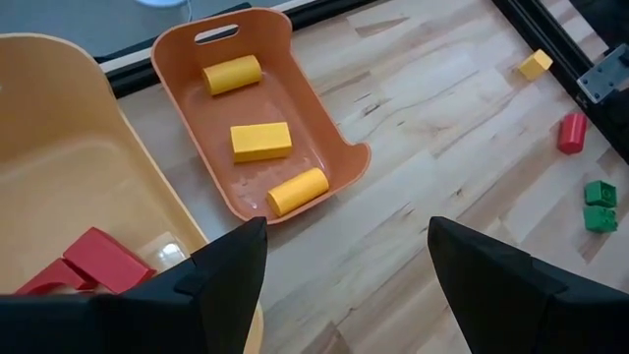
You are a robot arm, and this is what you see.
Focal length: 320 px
Please estimate the fingertips' distance from the yellow block at (305, 187). Give it in cm.
21.8 centimetres.
Along the hand's own axes, what displacement gets it to the orange bin at (278, 99), in cm?
Left: 5.7 centimetres, then up: 1.6 centimetres, then forward: 29.3 centimetres.
How far away is the red block at (96, 254) from the hand's fingertips, in cm?
24.5 centimetres.
